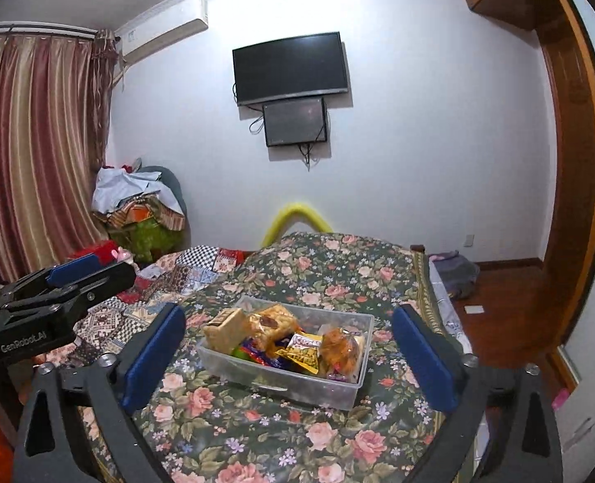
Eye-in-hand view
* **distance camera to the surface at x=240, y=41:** 4.4 ft
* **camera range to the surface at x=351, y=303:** 2.1 ft
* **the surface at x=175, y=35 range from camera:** 4.3 ft
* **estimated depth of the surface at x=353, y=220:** 5.5 ft
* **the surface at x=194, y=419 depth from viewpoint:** 1.0 ft
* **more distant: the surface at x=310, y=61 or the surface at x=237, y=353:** The surface at x=310, y=61
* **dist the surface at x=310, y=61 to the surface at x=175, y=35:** 3.7 ft
